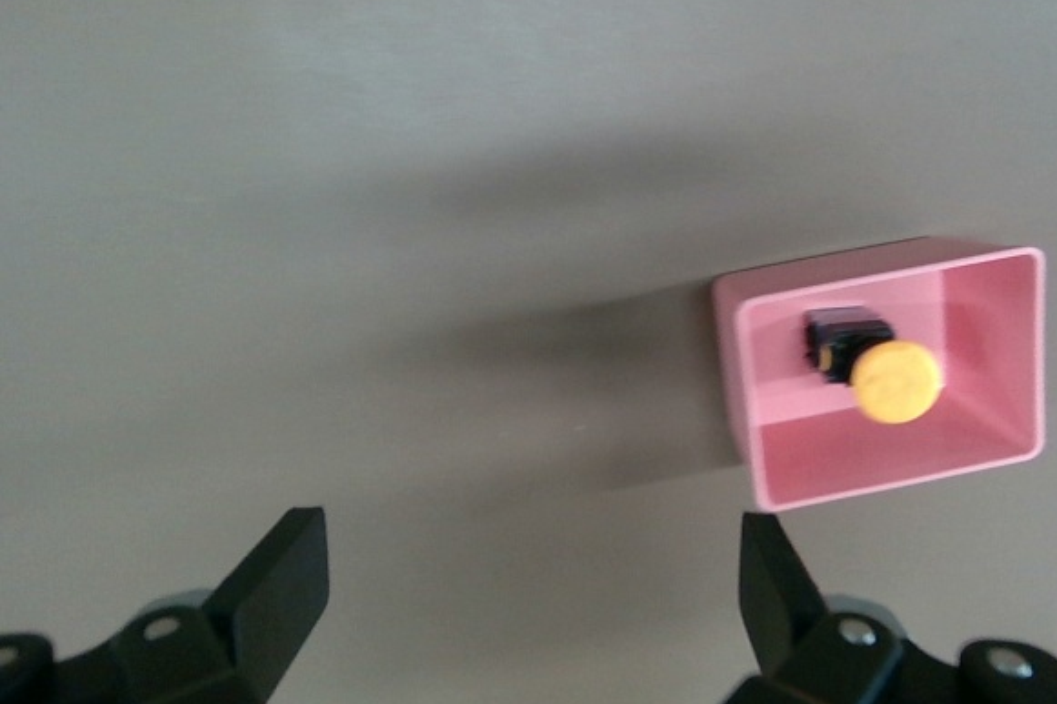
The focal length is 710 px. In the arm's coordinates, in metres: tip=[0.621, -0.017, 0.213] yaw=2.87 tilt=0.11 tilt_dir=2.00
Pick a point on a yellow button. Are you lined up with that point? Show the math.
Yellow button: at (895, 379)
Going straight down, the gripper lands at: (531, 305)
Offset right in the picture: about 0.161 m
Offset up in the picture: about -0.019 m
Picture right, in the arm's axes = (cos(yaw), sin(yaw)) = (cos(2.87), sin(2.87)) = (-0.963, 0.268)
Picture up, in the arm's axes = (-sin(yaw), cos(yaw)) = (-0.268, -0.963)
Move = offset right * picture right + offset up * picture up = 0.161 * (-0.963, 0.268) + (-0.019) * (-0.268, -0.963) = (-0.150, 0.061) m
New position = tip + move = (0.621, -0.017) + (-0.150, 0.061) = (0.471, 0.044) m
Distance to move = sqrt((-0.150)^2 + 0.061^2) = 0.162 m
Lined up (within 0.02 m)? 0.162 >= 0.02, so no
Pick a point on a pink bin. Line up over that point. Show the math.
Pink bin: at (965, 299)
Going straight down, the gripper lands at: (531, 305)
Offset right in the picture: about 0.231 m
Offset up in the picture: about 0.000 m
Picture right, in the arm's axes = (cos(yaw), sin(yaw)) = (cos(2.87), sin(2.87)) = (-0.963, 0.268)
Picture up, in the arm's axes = (-sin(yaw), cos(yaw)) = (-0.268, -0.963)
Move = offset right * picture right + offset up * picture up = 0.231 * (-0.963, 0.268) + 0.000 * (-0.268, -0.963) = (-0.222, 0.062) m
New position = tip + move = (0.621, -0.017) + (-0.222, 0.062) = (0.399, 0.045) m
Distance to move = sqrt((-0.222)^2 + 0.062^2) = 0.230 m
Lined up to begin with (within 0.02 m)? 0.230 >= 0.02, so no
